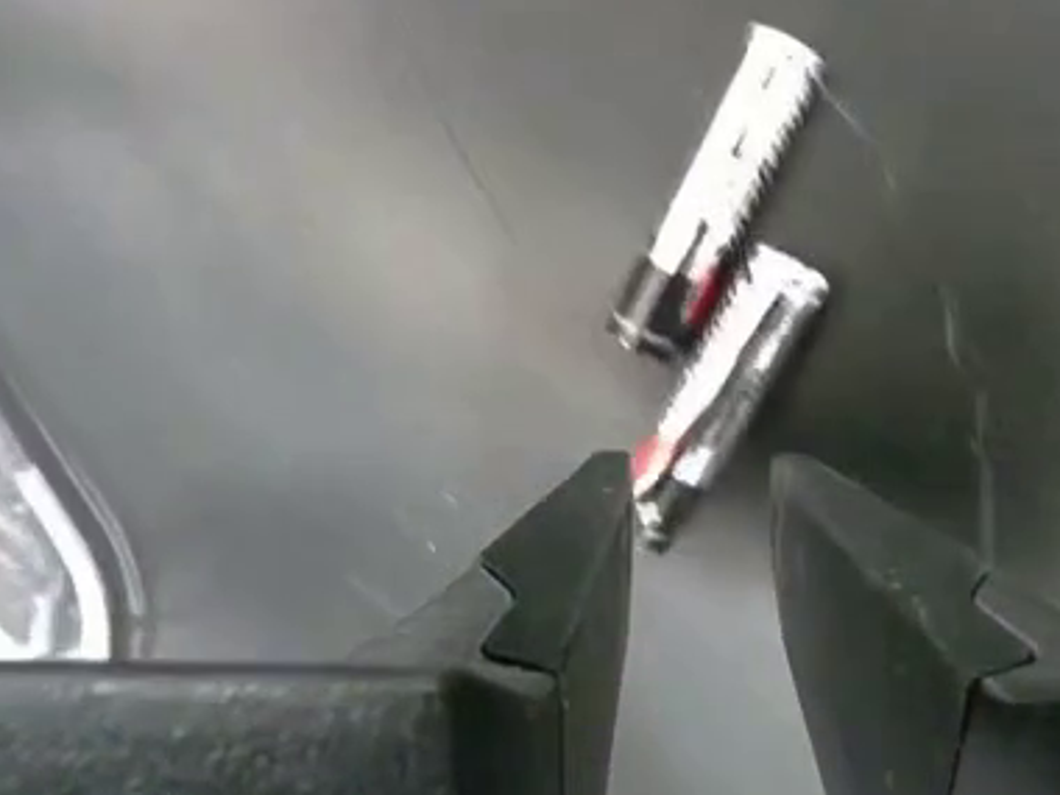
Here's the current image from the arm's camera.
Q1. Give me a length estimate for the copper-tipped battery at (673, 291). A rough figure will do.
A1. Estimated 5 centimetres.

Q2. Depth of the copper-tipped battery at (673, 291) from the viewer? A rough figure will do.
A2. Estimated at 12 centimetres.

